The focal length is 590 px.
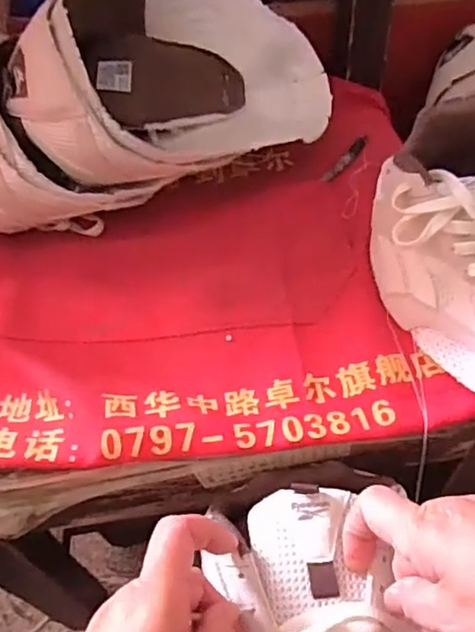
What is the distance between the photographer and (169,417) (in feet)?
1.206

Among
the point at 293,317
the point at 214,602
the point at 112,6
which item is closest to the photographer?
the point at 214,602

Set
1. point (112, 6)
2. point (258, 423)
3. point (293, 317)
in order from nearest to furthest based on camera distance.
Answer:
point (258, 423)
point (293, 317)
point (112, 6)

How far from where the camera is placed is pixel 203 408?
14.84 inches

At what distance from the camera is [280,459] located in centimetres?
38.5

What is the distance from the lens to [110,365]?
0.401 meters

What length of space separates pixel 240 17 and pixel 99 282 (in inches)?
9.17

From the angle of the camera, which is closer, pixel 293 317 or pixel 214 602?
pixel 214 602

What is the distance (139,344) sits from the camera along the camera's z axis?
0.417 meters

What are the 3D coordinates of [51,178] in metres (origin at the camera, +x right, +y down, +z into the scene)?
(-0.132, -0.096, 0.431)

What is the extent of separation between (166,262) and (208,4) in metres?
0.200

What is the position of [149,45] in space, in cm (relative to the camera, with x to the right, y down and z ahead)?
(-6.6, -20.3, 46.6)

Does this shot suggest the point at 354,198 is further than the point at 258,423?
Yes

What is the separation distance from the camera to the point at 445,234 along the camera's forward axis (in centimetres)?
37.9

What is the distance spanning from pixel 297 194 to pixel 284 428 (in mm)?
221

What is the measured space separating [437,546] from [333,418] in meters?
0.122

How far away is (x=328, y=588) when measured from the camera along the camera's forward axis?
315 millimetres

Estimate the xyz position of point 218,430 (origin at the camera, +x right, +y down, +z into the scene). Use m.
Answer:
(-0.012, 0.072, 0.361)

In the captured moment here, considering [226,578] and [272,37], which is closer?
[226,578]

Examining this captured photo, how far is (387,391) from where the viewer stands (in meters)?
0.380

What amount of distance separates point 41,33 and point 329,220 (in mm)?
241

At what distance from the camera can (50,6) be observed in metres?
0.411
